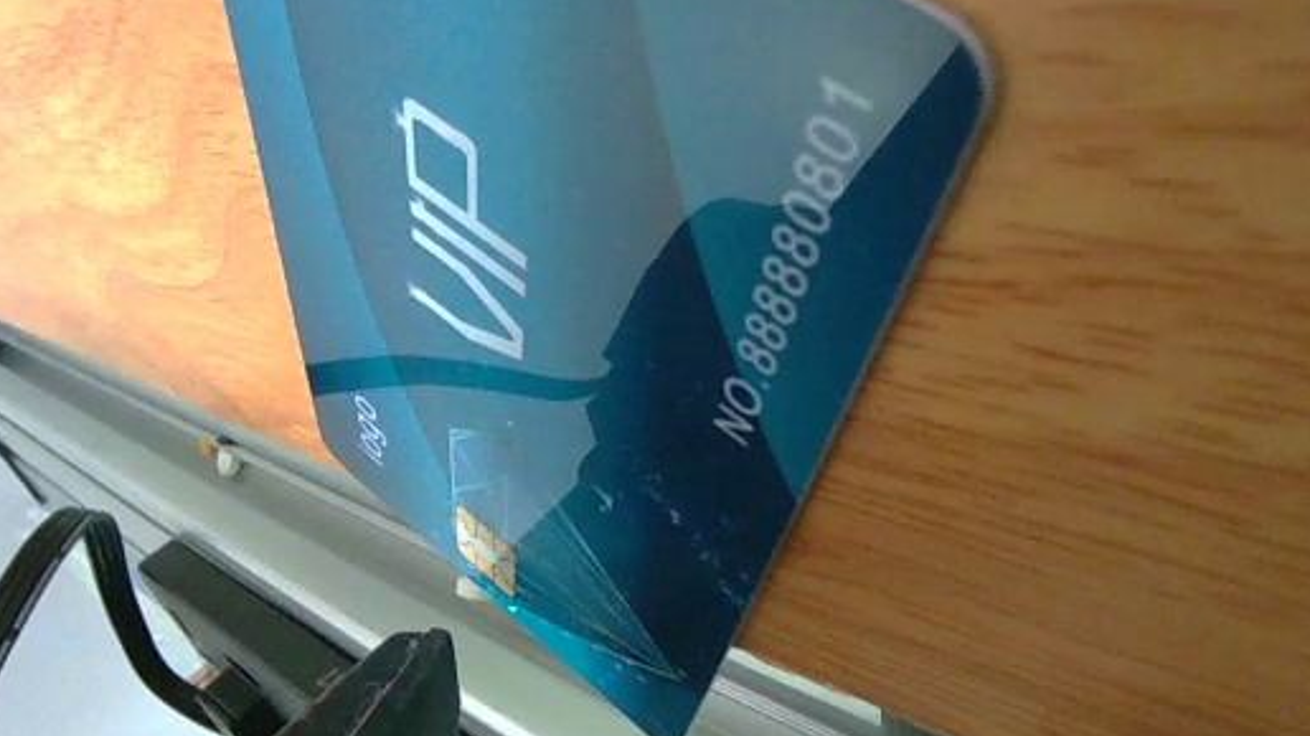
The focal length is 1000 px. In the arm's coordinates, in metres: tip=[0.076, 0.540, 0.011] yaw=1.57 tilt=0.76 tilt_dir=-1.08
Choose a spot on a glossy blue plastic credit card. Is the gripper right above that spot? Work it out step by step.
Glossy blue plastic credit card: at (572, 239)
Where the gripper would land: (669, 686)
Offset right in the image ≈ -0.006 m
Offset up in the image ≈ 0.053 m
Image right, in the arm's axes = (cos(yaw), sin(yaw)) = (cos(1.57), sin(1.57)) = (0.001, 1.000)
Image up, in the arm's axes = (-sin(yaw), cos(yaw)) = (-1.000, 0.001)
Move = offset right × image right + offset up × image up = -0.006 × (0.001, 1.000) + 0.053 × (-1.000, 0.001) = (-0.053, -0.006) m
Target = tip + move = (0.076, 0.540) + (-0.053, -0.006) = (0.023, 0.534) m
Length of the move = √((-0.053)² + (-0.006)²) = 0.053 m
Lined up (within 0.02 m)? 0.053 ≥ 0.02, so no
